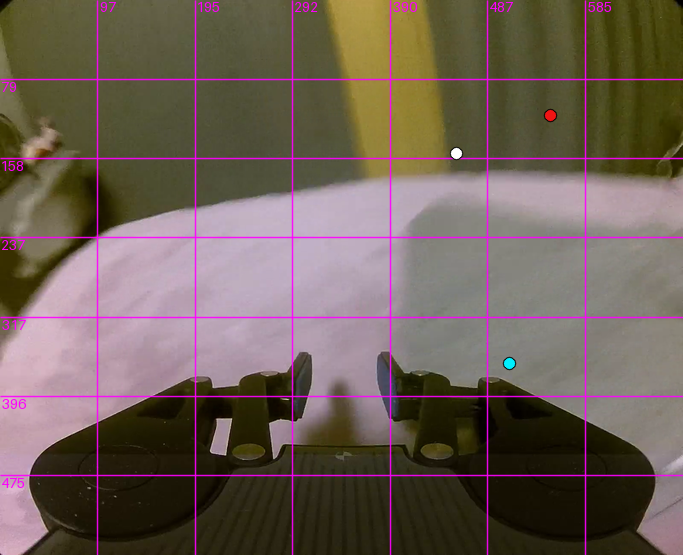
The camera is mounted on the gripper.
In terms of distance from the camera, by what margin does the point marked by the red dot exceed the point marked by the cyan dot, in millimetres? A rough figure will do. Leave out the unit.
616

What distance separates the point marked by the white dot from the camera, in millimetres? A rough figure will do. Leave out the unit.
937

